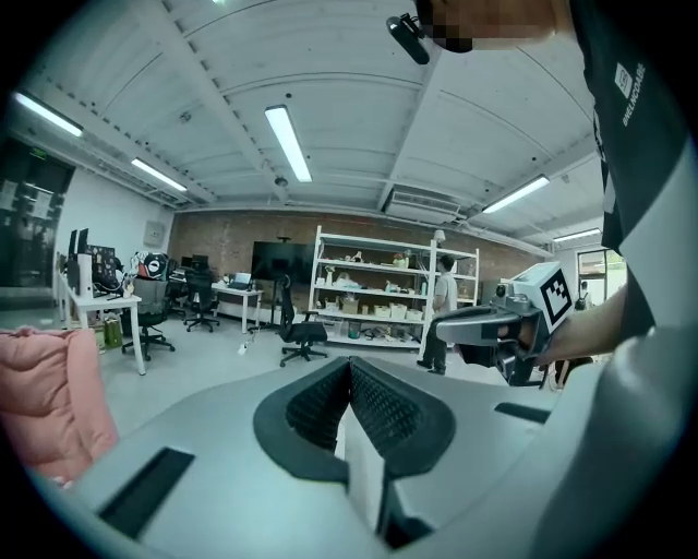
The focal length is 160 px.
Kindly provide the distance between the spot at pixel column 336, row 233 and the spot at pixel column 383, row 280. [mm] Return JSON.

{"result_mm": 1413}

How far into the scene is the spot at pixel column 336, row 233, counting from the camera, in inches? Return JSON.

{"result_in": 138}

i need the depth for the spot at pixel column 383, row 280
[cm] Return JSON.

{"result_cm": 337}

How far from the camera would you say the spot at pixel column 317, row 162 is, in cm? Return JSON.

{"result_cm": 237}

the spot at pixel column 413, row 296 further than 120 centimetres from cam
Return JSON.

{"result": true}

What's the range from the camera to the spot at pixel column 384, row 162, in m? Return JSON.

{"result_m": 2.24}

